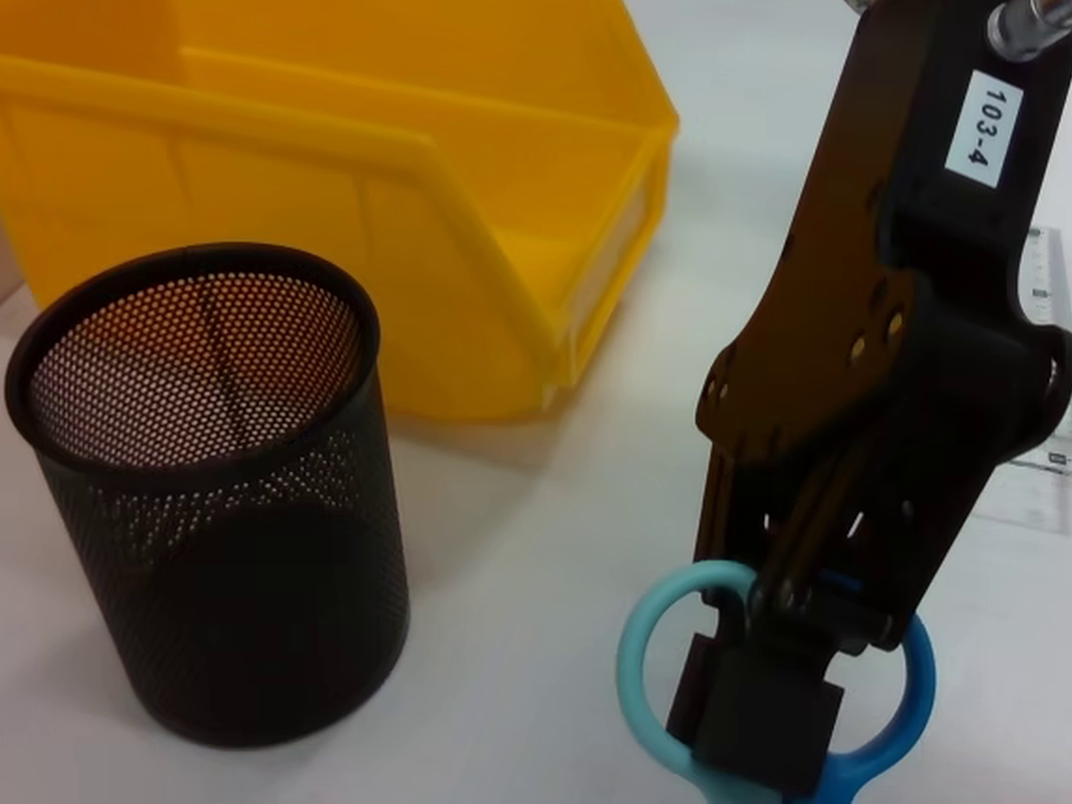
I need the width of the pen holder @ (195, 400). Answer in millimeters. About 74 mm across.
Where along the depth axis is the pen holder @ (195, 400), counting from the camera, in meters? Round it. It's roughly 0.31 m from the lens.
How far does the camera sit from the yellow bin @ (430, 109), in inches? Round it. 18 in.
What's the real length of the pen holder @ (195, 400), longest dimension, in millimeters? About 129 mm, I think.
